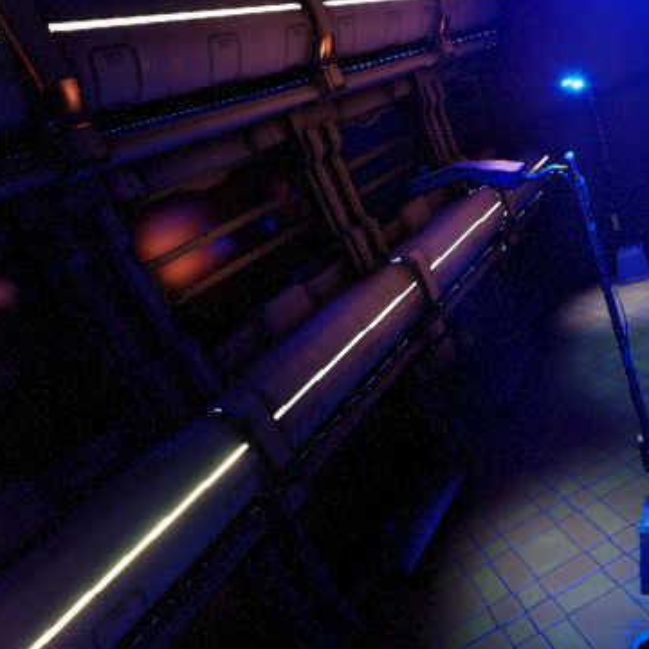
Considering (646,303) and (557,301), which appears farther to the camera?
(557,301)

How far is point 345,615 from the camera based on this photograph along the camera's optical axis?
8593mm

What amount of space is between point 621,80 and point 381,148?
27.0 ft

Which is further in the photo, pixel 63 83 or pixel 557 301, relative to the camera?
pixel 557 301

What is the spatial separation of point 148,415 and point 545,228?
617 inches

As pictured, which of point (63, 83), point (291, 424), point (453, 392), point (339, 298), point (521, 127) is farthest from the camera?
point (521, 127)

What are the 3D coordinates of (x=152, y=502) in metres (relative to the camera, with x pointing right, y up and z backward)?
(-1.77, -1.88, -6.12)

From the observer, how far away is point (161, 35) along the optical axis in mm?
7421

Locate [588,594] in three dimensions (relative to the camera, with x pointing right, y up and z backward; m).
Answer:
(3.81, -3.89, -7.54)

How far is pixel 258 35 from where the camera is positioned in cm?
874

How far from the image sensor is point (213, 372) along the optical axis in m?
7.92

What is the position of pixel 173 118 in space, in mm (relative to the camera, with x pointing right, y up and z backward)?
(-1800, 2497, -7792)

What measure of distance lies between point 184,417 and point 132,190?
2.93 meters

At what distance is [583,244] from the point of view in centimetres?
1841

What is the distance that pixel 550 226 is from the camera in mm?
18763

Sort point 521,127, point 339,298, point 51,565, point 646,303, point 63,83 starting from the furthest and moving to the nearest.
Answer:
1. point 521,127
2. point 646,303
3. point 339,298
4. point 63,83
5. point 51,565

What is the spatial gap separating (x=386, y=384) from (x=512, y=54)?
12.4 meters

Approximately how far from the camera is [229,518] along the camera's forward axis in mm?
6842

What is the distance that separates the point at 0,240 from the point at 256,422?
3.26 metres

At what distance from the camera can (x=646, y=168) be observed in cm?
1650

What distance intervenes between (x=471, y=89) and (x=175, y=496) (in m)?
15.2

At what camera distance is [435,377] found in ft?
39.9
